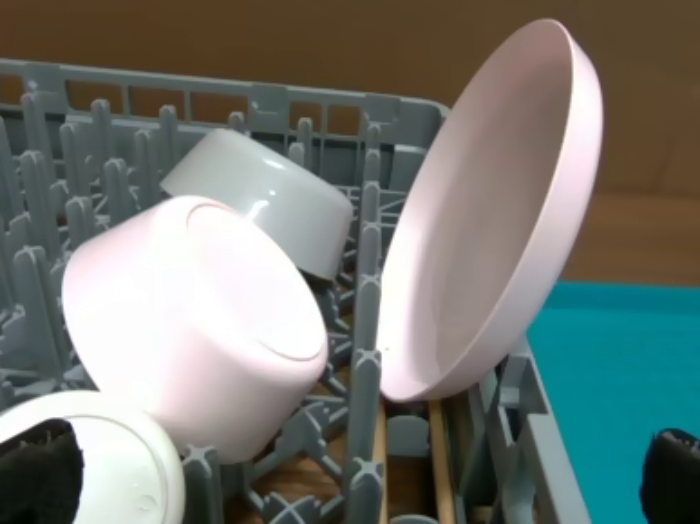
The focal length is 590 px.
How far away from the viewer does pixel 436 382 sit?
8.63 inches

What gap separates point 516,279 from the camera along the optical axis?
0.19 metres

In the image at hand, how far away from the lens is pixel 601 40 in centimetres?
53.9

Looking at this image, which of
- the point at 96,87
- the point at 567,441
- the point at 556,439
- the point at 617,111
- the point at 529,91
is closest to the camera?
the point at 556,439

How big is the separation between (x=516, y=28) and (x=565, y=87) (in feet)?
1.06

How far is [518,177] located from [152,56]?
419 mm

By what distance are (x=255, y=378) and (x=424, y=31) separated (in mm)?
426

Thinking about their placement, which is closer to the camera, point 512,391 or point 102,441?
point 102,441

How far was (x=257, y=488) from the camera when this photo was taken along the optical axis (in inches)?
10.91

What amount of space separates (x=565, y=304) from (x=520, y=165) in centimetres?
17.0

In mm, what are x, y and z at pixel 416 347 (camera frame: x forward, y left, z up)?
(295, -34, -43)

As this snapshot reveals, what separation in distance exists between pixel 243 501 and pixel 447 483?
9.2 centimetres

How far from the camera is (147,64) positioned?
0.57 m

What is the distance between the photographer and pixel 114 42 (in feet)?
1.83

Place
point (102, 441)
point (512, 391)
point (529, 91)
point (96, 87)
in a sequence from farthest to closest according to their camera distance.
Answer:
point (96, 87), point (529, 91), point (512, 391), point (102, 441)

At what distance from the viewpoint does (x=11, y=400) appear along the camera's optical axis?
11.62 inches

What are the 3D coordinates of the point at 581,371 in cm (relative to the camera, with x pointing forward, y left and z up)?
(36.5, -14.5, -6.8)

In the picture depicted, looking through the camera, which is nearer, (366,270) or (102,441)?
(102,441)

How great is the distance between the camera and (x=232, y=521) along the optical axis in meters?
0.26

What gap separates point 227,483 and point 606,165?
515mm

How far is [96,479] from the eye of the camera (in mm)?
149

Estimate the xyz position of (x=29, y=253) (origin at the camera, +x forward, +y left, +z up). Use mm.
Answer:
(268, 144, 4)

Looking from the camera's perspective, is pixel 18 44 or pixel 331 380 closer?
pixel 331 380
